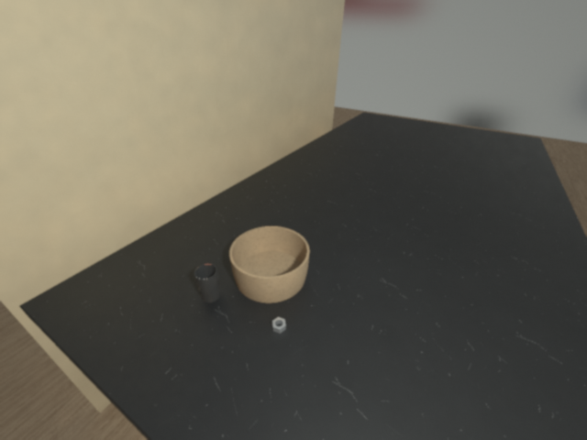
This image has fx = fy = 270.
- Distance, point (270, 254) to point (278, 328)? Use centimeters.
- about 17.6 centimeters
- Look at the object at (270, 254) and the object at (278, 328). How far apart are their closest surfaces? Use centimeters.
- about 3.6 centimeters
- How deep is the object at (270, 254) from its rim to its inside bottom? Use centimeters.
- about 5.8 centimeters
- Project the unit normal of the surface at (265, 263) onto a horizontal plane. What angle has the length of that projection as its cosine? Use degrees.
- about 90°
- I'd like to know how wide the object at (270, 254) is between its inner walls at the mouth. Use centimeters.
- about 13.3 centimeters
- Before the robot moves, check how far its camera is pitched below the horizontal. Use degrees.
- about 34°
